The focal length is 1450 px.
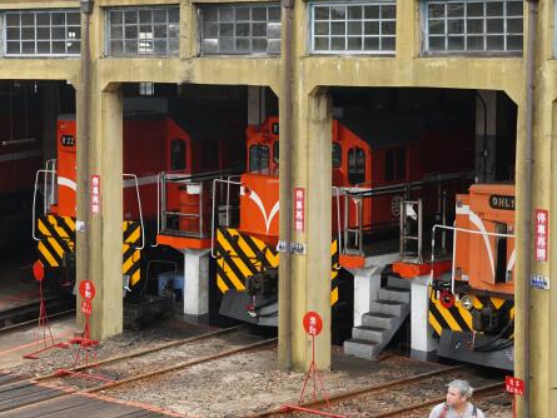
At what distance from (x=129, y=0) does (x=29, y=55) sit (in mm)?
2391

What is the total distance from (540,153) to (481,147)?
22.0 ft

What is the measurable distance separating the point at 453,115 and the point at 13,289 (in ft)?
31.1

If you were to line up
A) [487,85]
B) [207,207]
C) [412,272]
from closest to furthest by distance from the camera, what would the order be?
[487,85]
[412,272]
[207,207]

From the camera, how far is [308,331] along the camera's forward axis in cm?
2125

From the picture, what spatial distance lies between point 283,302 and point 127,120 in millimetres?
6536

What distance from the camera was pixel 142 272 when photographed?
27.5m

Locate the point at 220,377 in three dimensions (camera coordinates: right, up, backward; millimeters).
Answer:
(-868, -2521, -21915)

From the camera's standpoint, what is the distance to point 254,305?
25256 mm

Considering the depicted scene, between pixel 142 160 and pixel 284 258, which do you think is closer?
pixel 284 258

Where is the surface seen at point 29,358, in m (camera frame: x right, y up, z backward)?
(-3.96, -2.40, -23.01)

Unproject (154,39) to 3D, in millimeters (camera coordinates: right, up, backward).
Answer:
(-1990, 2737, -23352)

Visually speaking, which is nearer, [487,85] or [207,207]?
[487,85]

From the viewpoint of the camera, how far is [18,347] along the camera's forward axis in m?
23.9

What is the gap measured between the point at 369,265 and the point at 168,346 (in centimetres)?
354

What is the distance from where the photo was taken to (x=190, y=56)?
22.8 metres

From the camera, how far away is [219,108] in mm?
28501

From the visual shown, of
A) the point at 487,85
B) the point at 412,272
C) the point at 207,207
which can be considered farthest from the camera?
the point at 207,207

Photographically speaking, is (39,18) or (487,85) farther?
(39,18)

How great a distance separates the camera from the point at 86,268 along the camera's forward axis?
80.1 ft

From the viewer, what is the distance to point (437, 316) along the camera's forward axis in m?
22.9

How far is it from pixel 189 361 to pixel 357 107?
6.21 metres

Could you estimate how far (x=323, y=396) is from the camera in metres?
20.7
